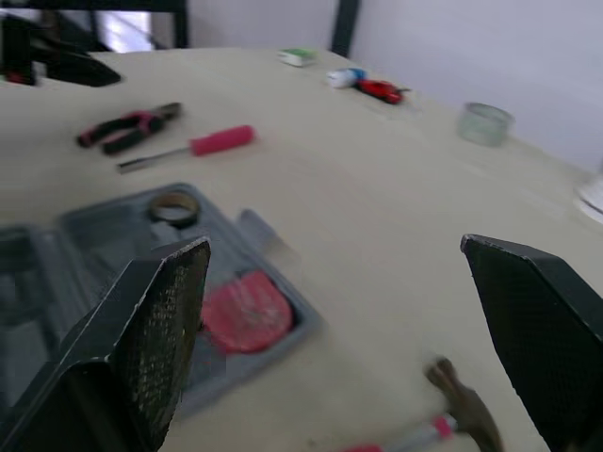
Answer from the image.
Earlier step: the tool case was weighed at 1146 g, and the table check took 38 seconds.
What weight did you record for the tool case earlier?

I recorded a weight of 1146 g for the tool case.

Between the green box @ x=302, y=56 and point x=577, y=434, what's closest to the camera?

point x=577, y=434

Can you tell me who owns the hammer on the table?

I can't tell who owns the hammer from what I see.

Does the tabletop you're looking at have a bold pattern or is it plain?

Plain, with no bold pattern

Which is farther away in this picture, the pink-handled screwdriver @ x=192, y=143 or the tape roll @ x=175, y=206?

the pink-handled screwdriver

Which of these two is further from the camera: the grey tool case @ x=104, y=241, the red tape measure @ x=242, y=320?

the grey tool case

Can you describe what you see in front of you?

I see a pale tabletop with an open grey tool case holding a round pink object and a ring-shaped roll. Pliers and a pink-handled screwdriver lie beyond the case, and a hammer lies near the front. A clear glass container and a few small items sit towards the back, and my two dark gripper fingers are in view.

